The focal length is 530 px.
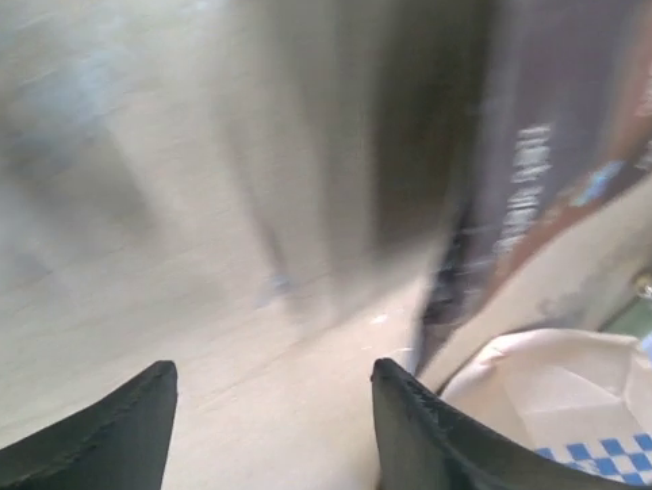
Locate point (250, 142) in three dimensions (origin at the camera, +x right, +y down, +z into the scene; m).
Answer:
(-0.023, -0.031, 0.161)

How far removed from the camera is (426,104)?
0.19 metres

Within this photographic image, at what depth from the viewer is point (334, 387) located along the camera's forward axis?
0.30 meters

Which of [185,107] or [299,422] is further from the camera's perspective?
[299,422]

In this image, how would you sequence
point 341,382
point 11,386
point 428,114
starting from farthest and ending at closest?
point 341,382
point 428,114
point 11,386

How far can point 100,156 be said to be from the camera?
137 mm

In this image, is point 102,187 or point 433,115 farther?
point 433,115

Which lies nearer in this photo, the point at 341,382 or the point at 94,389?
the point at 94,389

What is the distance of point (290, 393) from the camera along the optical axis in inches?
10.89

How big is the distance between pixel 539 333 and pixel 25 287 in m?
0.38

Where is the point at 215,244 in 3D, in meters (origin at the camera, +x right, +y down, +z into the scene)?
(-0.038, 0.000, 0.179)

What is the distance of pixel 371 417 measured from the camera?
1.199 feet

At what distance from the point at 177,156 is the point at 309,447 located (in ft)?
0.81

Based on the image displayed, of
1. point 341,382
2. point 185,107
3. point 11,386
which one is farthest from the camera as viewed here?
point 341,382

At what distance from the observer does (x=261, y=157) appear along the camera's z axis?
16.7 cm

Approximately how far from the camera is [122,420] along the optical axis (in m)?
0.09

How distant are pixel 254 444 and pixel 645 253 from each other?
38.3cm

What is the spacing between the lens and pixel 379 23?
16.0 centimetres

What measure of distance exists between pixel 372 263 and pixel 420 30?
103 millimetres

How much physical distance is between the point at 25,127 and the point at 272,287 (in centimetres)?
11.2

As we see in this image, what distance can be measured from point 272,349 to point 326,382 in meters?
0.06

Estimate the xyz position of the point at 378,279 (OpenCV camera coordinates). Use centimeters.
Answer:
(2.5, 1.7, 25.3)

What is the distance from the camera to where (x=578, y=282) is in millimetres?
420
